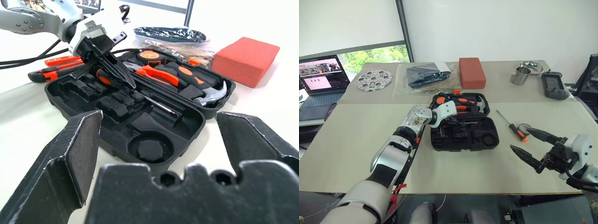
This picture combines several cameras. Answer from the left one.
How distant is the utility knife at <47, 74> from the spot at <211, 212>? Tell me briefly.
38 cm or so.
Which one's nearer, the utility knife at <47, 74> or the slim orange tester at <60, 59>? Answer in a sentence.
The utility knife is closer.
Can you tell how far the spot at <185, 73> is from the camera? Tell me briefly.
38 cm from the camera.
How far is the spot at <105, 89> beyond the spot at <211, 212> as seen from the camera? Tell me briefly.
Looks like 29 cm.
